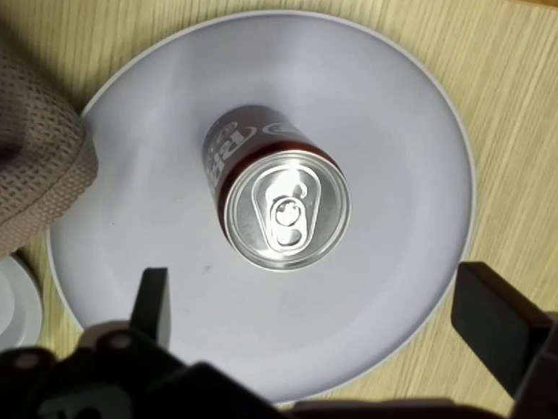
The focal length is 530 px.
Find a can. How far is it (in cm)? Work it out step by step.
Location: (276, 182)
Endpoints: (226, 237), (312, 142)
Size in pixels = sqrt((312 - 226)^2 + (237 - 142)^2) = 128 px
Physical size ≈ 5.3 cm
Distance from the camera = focal length * physical size / size in pixels = 530 * 5.3 / 128 = 21.9 cm
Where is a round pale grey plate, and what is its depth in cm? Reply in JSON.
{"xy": [296, 329], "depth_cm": 37.1}
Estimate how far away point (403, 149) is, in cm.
32.3
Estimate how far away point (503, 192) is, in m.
0.345
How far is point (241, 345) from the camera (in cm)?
37.2
